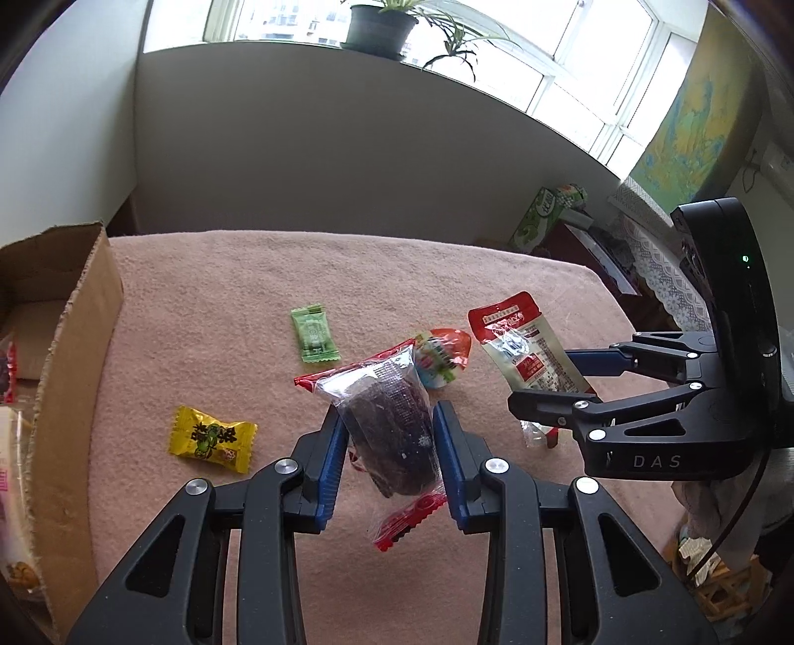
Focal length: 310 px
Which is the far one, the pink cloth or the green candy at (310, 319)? the green candy
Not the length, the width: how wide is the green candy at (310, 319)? 0.8 in
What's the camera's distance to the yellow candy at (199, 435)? 5.1 in
